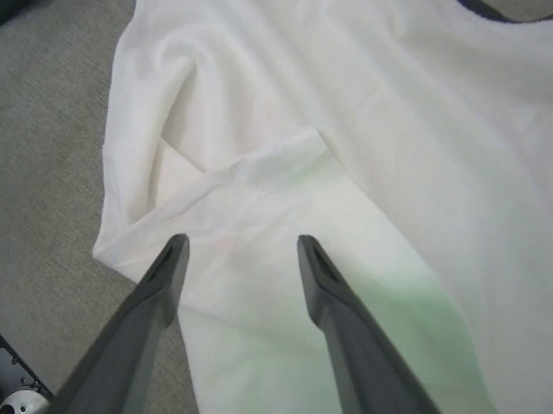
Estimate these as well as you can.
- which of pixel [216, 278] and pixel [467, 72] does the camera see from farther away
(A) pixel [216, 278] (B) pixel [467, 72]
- (B)
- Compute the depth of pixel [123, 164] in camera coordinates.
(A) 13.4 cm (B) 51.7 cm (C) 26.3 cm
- (A)
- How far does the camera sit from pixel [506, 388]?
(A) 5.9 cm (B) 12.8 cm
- (B)
